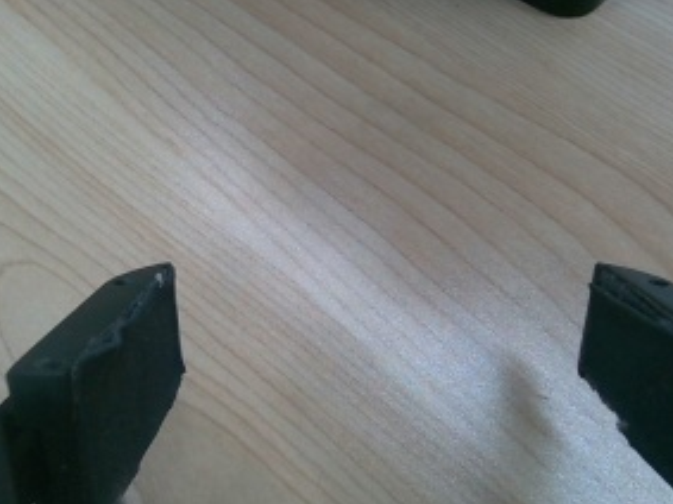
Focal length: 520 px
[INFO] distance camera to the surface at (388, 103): 16 cm
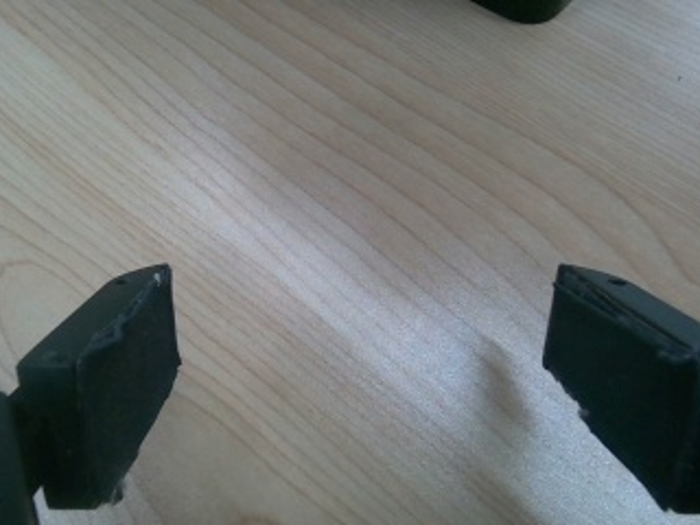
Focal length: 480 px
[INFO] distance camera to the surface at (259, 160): 15 cm
